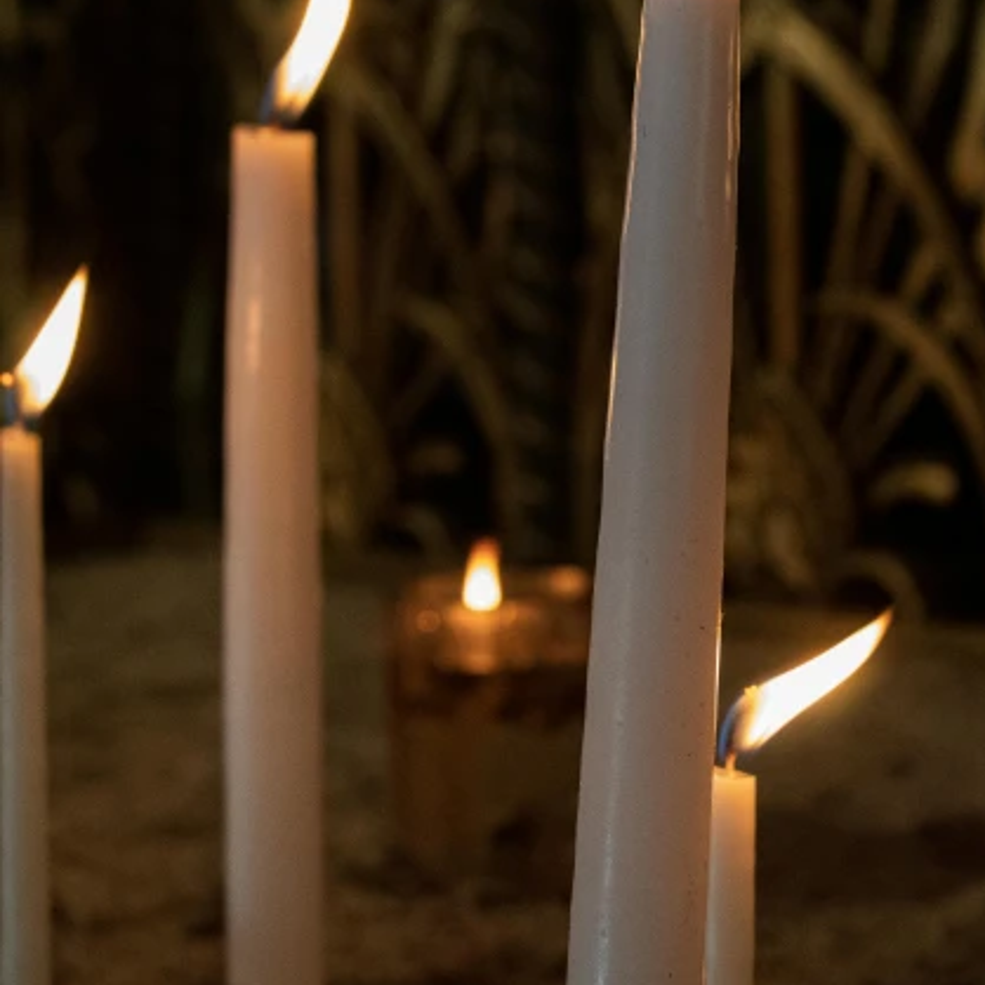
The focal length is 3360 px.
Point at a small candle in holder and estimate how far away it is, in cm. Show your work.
Location: (486, 710)
Edge pixels: (458, 877), (496, 545)
Apparent span = √((496 - 458)² + (877 - 545)²) = 334 px
Real span ≈ 6.8 cm
Depth = focal length × real span / apparent span = 3360 × 6.8 / 334 = 68.4 cm
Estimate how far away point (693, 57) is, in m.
0.43
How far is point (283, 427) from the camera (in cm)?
50.5
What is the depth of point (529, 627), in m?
0.69
